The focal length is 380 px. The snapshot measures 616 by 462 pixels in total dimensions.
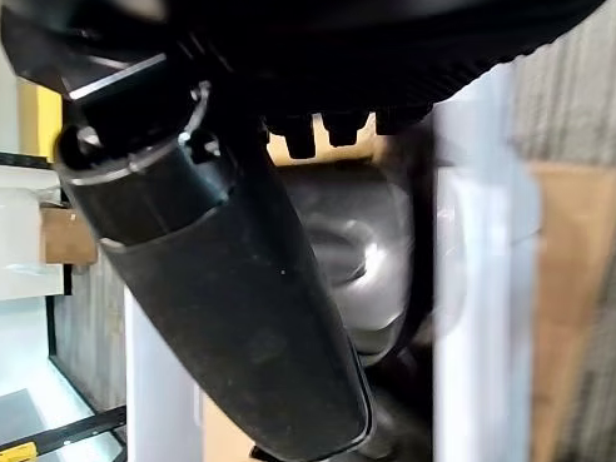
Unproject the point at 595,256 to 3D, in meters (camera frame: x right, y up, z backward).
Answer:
(0.381, -0.034, -0.506)

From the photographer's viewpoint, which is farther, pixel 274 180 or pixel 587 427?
pixel 587 427

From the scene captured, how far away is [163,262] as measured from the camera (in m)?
0.07

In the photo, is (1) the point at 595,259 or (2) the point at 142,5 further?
(1) the point at 595,259

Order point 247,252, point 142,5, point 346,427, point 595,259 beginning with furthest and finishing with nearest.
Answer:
point 595,259 → point 346,427 → point 247,252 → point 142,5

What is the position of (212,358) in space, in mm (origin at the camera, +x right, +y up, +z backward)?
(-20, -26, -77)

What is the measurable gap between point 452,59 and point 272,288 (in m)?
0.05

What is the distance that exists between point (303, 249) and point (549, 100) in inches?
25.04

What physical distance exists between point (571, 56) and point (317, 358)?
658 millimetres

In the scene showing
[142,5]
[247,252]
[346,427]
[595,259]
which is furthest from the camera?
[595,259]

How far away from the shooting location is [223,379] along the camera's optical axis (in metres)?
0.08

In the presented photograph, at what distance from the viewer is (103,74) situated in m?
0.05

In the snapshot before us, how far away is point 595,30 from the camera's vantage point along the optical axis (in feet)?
1.75

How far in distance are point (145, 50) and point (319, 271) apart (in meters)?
0.06

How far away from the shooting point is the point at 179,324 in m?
0.07

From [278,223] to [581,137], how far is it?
63.0cm

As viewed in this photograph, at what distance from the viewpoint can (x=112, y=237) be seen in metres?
0.06

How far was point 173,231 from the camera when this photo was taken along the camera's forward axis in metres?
0.06

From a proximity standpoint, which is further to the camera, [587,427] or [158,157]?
[587,427]

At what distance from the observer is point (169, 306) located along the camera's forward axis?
0.07 metres

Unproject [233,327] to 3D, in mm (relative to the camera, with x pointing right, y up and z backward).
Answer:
(-15, -19, -73)

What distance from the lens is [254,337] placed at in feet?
0.25

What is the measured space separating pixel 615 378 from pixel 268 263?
66.5 centimetres
